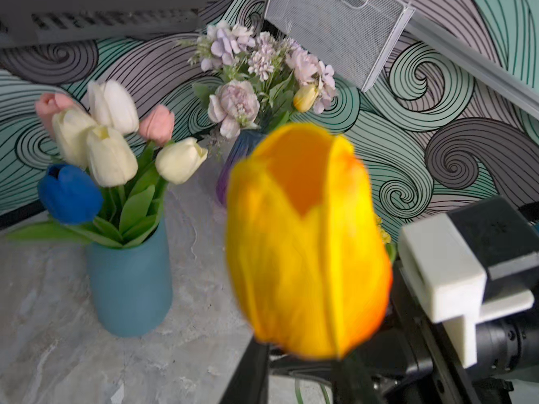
1. After swapping the positions of the blue vase located at [131, 281] and the yellow tulip bud located at [306, 96] in an editor, which side of the blue vase located at [131, 281] is the yellow tulip bud located at [306, 96] on, left or right?
left
2. Does the left side of the frame lie nearer to the blue vase located at [131, 281] than the right side does?
yes
3. Working up from the photo's lower edge, would the yellow tulip bud located at [306, 96] be met sooner than the blue vase located at [131, 281]?
no
